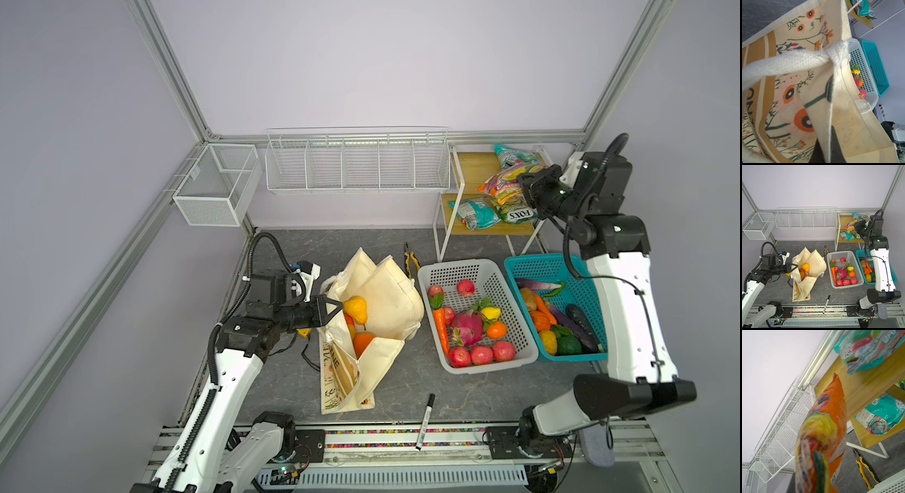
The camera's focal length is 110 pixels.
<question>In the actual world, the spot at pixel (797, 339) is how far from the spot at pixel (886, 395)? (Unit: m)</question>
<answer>roughly 0.297 metres</answer>
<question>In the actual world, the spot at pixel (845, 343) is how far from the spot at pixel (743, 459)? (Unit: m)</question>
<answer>roughly 0.889 metres</answer>
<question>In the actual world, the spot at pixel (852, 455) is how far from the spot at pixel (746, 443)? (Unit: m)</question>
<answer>roughly 0.600 metres</answer>
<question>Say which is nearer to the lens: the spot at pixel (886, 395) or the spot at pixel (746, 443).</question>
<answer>The spot at pixel (886, 395) is closer to the camera.</answer>
